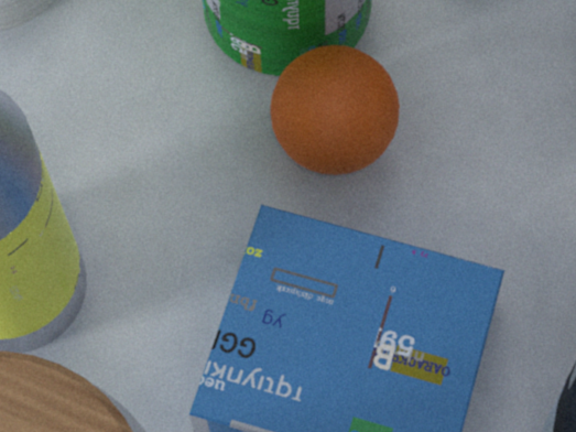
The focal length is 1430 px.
(1) From the camera's point of view, is the spot at (x=161, y=17) or the spot at (x=281, y=401) farther away?
Solution: The spot at (x=161, y=17)
(2) How far off is the ball at (x=335, y=110) from whoever took this picture?
Solution: 45.3 cm
(3) How far off is the box at (x=348, y=355) from the ball at (x=335, y=110)?
Solution: 7.8 cm
(4) Looking at this photo, what's the depth of the box at (x=348, y=355)?
Solution: 43.6 cm
(5) Please compute the straight-line distance between the spot at (x=256, y=363) and the spot at (x=161, y=17).
Solution: 14.6 cm
(6) Is the spot at (x=305, y=248) more than 100 cm from where the picture was taken? (yes/no)
Solution: No
